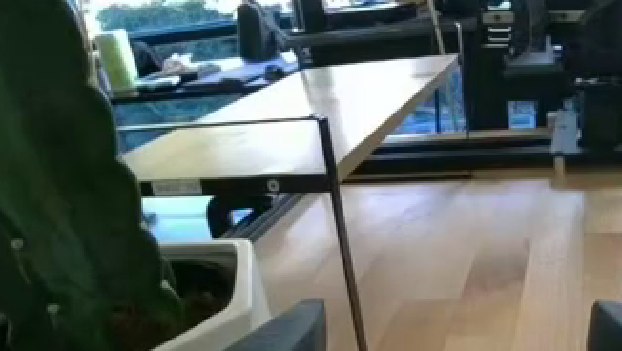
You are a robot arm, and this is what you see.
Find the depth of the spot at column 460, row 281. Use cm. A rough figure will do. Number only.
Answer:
50
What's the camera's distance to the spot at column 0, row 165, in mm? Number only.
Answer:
238
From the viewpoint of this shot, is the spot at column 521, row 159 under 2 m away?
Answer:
yes
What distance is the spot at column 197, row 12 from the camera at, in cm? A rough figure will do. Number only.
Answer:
301
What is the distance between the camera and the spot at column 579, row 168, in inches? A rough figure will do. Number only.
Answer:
27
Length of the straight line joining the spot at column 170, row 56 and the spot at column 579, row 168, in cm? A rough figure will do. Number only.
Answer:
246
